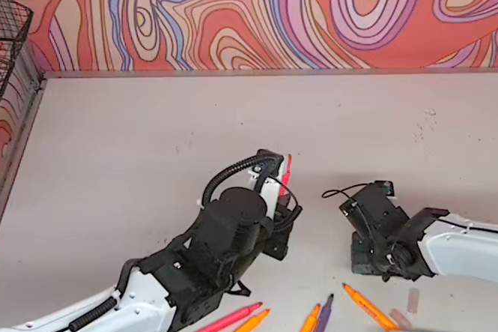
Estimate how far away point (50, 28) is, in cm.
118.2
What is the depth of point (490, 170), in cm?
107.5
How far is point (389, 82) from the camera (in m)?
1.23
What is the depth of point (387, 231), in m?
0.74
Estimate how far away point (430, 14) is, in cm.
117.9
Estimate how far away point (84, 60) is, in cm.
124.2
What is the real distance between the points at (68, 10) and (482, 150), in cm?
90.1
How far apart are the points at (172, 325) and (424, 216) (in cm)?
33.7
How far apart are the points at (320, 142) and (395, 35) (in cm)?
31.3
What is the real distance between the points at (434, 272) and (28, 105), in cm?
95.9
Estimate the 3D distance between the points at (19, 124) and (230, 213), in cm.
78.7
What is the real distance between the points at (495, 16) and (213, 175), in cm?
86.0
